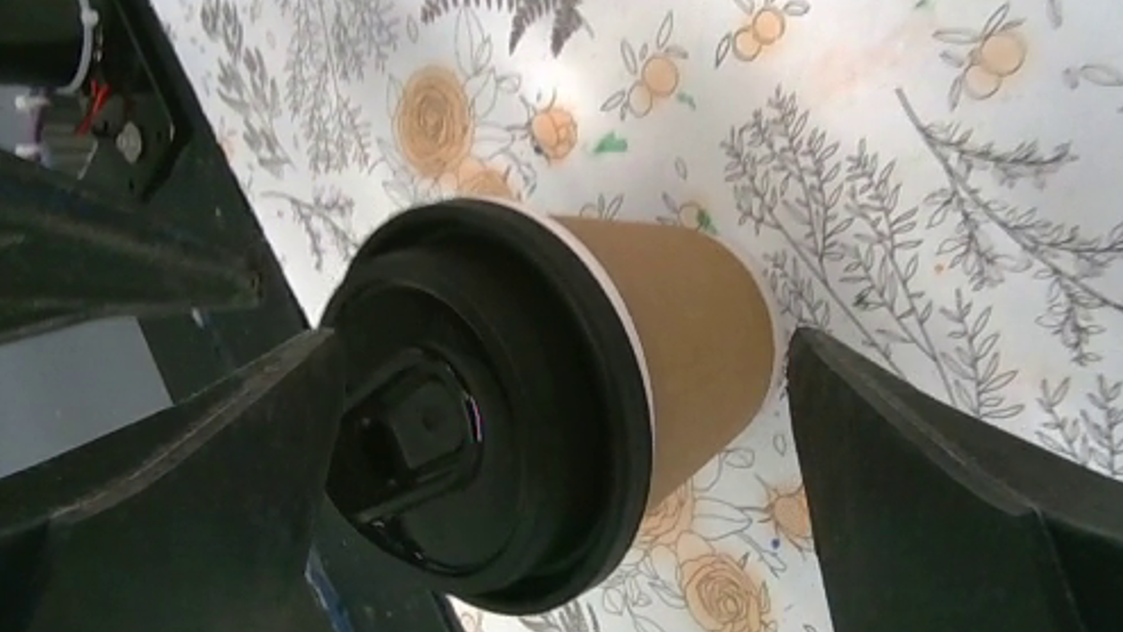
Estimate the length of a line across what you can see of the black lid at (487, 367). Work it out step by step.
Real size ≈ 8.7 cm
Endpoints: (483, 200), (493, 609)
Size in pixels = √((493 − 483)² + (609 − 200)²) = 409 px
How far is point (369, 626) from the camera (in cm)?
37.8
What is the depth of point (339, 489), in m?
0.195
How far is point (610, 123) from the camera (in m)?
0.280
